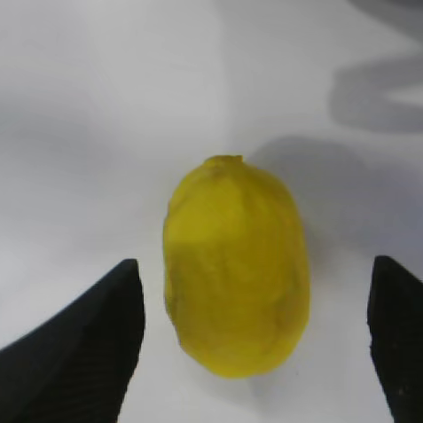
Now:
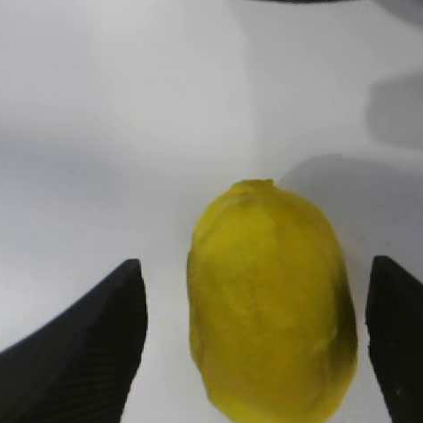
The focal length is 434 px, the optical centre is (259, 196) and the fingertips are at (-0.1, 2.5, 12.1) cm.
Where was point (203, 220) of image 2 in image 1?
[178, 190]
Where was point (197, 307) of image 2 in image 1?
[172, 266]
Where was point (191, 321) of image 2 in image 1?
[166, 277]
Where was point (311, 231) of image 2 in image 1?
[276, 202]
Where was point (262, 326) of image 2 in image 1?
[229, 281]
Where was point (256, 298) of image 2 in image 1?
[224, 256]
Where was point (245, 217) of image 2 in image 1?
[216, 188]
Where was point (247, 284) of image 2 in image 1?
[218, 245]
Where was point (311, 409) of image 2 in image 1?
[268, 352]
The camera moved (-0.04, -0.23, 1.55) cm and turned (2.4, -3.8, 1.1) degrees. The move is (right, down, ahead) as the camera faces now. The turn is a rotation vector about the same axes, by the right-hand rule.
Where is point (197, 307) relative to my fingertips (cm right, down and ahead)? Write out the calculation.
In image 1: (172, 266)
Lens distortion: small
With the camera's turn undone = (172, 266) rotated by (-2.4, 3.8, -1.1) degrees = (203, 285)
Parallax in y = 285 - 307 = -22 px
Pixels from centre = 285 - 196 = 89 px
Depth = (focal length * move down - pixels from centre * move ahead) / parallax = (434 * (-0.23) - 89 * 1.55) / (-22) = (-99.82 - 137.95) / (-22) = -237.77 / (-22) = 10.8 cm
Right of the camera = (x - centre x) * depth / focal length = (197 - 259) * 10.8 / 434 = -1.5 cm
Down from the camera = (y - centre y) * depth / focal length = (307 - 196) * 10.8 / 434 = 2.8 cm
From the fingertips = (right, down, depth) - fingertips = (-1.5, 2.8, 10.8) - (-0.1, 2.5, 12.1) = (-1.4, 0.3, -1.3) cm
Would the fingertips close on that exact spot? yes
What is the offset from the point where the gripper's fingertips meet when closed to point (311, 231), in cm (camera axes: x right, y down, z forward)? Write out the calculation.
In image 1: (276, 202)
Lens distortion: small
With the camera's turn undone = (276, 202) rotated by (-2.4, 3.8, -1.1) degrees = (305, 220)
Parallax in y = 220 - 231 = -11 px
Pixels from centre = 220 - 196 = 24 px
Depth = (focal length * move down - pixels from centre * move ahead) / parallax = (434 * (-0.23) - 24 * 1.55) / (-11) = (-99.82 - 37.2) / (-11) = -137.02 / (-11) = 12.5 cm
Right of the camera = (x - centre x) * depth / focal length = (311 - 259) * 12.5 / 434 = 1.5 cm
Down from the camera = (y - centre y) * depth / focal length = (231 - 196) * 12.5 / 434 = 1.0 cm
From the fingertips = (right, down, depth) - fingertips = (1.5, 1.0, 12.5) - (-0.1, 2.5, 12.1) = (1.6, -1.5, 0.4) cm
Would the fingertips close on that exact spot? maybe
